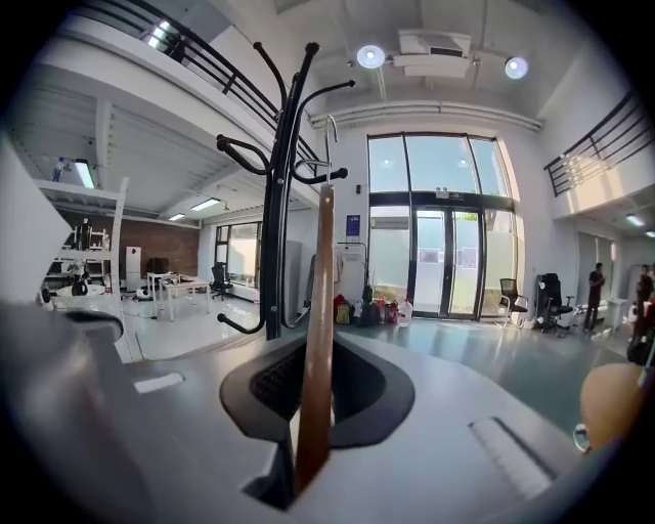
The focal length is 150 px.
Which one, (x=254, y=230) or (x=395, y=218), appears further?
(x=254, y=230)

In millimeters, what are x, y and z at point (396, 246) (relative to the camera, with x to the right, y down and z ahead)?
(1440, -219, 2999)

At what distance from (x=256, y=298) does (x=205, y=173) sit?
126.23 inches

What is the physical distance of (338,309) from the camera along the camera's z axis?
8.639 feet

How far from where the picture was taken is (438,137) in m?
2.59

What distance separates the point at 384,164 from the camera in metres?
3.09

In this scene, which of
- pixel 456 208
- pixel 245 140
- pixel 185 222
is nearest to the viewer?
pixel 245 140

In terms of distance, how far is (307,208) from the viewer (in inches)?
135.78

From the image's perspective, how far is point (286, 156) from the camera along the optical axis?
280 mm

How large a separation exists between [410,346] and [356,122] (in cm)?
456.3

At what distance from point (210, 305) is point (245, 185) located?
3.03m

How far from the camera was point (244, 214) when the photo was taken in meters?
4.15

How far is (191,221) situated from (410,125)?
23.401 feet

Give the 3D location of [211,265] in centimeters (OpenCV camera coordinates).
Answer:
(-391.9, 30.0, 460.1)

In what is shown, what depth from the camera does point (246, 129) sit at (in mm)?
1296

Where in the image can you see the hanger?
(314, 338)

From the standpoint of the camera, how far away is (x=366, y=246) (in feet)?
9.73

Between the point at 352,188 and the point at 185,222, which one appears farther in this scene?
the point at 185,222
